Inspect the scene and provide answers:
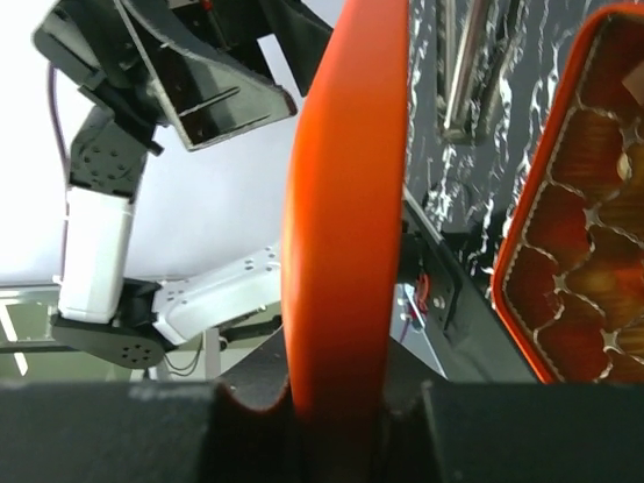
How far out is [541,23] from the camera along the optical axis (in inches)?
13.06

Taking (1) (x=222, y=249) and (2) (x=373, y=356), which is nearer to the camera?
(2) (x=373, y=356)

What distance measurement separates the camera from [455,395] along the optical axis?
3.3 centimetres

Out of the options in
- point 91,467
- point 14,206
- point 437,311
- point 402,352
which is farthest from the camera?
point 14,206

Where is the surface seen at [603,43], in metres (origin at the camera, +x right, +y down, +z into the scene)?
(0.135, -0.095, 0.211)

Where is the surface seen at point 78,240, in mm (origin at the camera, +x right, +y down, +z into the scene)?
(-235, -1, 444)

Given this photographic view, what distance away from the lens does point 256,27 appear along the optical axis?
328mm

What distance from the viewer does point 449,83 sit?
0.44m

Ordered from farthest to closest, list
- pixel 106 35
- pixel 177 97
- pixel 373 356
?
1. pixel 106 35
2. pixel 177 97
3. pixel 373 356

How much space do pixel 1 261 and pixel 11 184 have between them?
156 mm

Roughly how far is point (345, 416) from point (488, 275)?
0.38 meters

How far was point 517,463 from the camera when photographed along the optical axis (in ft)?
0.10

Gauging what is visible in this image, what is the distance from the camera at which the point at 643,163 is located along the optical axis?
0.665 ft

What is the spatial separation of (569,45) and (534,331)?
19.5cm

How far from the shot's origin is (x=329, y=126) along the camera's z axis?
0.06m

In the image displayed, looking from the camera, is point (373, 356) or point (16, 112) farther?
point (16, 112)

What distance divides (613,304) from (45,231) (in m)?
0.86

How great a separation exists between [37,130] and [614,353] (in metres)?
0.81

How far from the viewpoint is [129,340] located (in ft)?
1.72

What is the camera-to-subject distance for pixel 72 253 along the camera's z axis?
45.2 cm

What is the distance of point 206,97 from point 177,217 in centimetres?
58.5

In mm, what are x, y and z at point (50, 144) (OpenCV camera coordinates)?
(-433, -154, 735)

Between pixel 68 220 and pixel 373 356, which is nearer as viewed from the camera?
pixel 373 356
